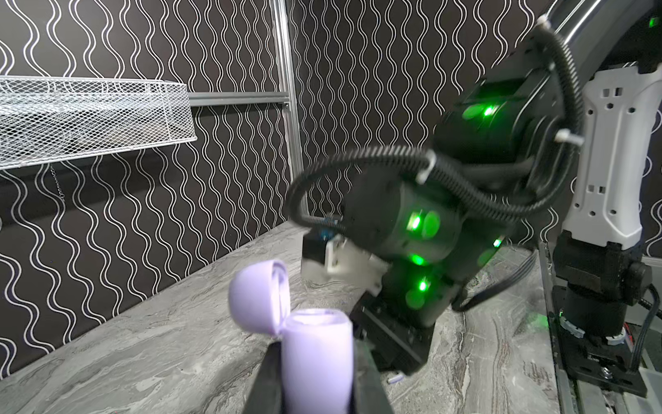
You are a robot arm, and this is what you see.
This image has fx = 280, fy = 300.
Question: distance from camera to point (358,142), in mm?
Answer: Approximately 873 millimeters.

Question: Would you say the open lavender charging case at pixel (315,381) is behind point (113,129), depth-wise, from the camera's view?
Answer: nope

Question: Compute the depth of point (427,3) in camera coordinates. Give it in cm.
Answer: Depth: 65.9 centimeters.

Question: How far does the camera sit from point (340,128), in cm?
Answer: That's 89.8 centimeters.

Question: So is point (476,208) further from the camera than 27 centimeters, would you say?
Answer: nope

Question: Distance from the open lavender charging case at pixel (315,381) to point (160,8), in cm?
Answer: That's roughly 81.7 centimeters.

